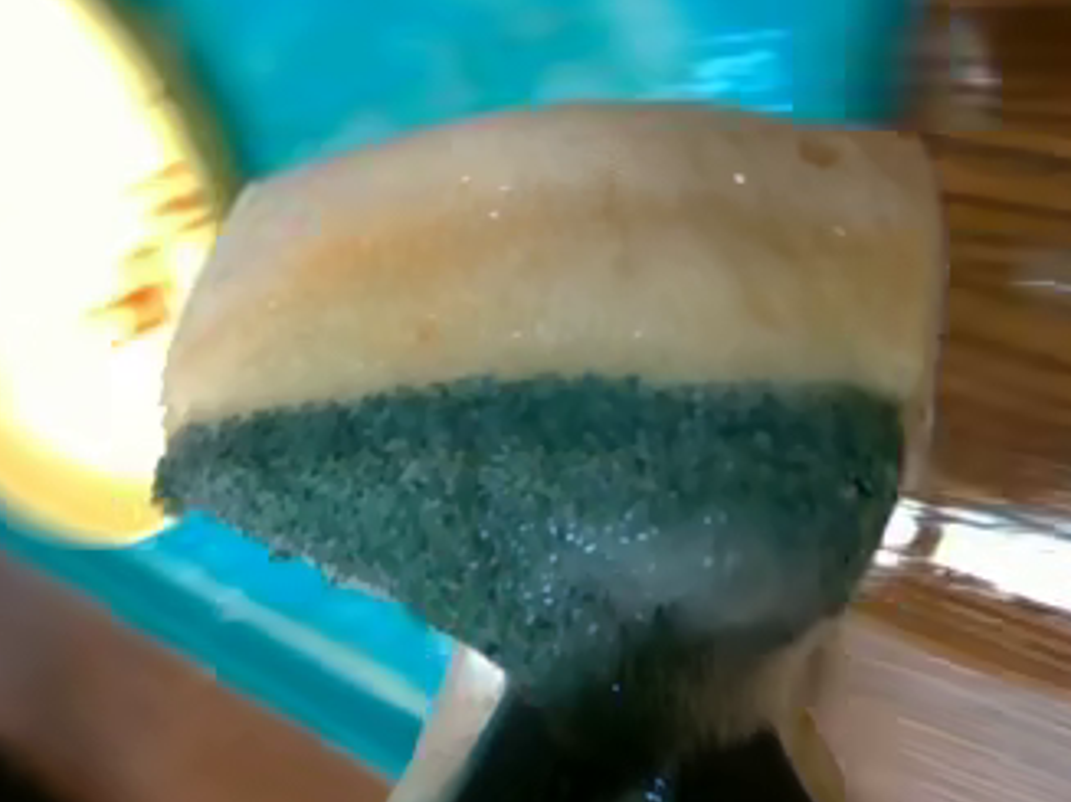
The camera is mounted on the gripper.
(1) open gripper how much for the sponge?
A. 28 mm
B. 128 mm
C. 274 mm
D. 60 mm
Solution: D. 60 mm
